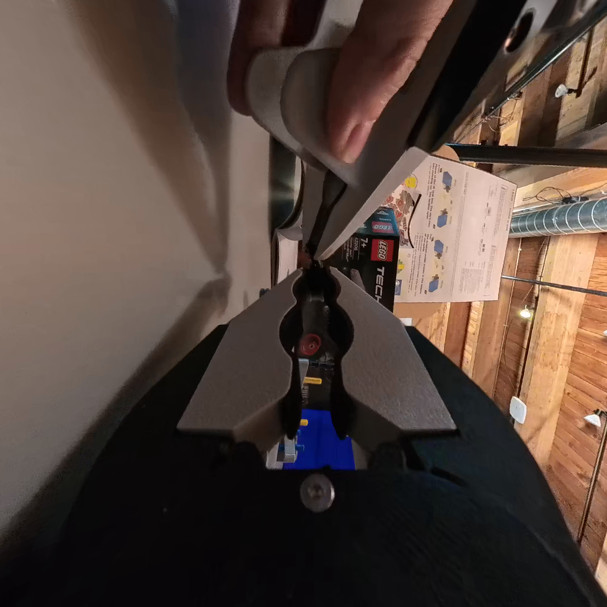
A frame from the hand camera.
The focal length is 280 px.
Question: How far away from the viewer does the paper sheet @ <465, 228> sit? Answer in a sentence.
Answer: It's about 585 millimeters away.

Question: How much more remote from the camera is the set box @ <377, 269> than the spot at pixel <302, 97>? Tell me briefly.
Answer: Something like 307 millimeters.

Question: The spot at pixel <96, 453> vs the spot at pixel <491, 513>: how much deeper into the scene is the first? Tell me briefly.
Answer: By about 25 millimeters.

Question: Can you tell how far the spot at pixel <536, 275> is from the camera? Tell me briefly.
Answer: About 3659 millimeters.

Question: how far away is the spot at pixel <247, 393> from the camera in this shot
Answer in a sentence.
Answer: It's about 73 millimeters away.

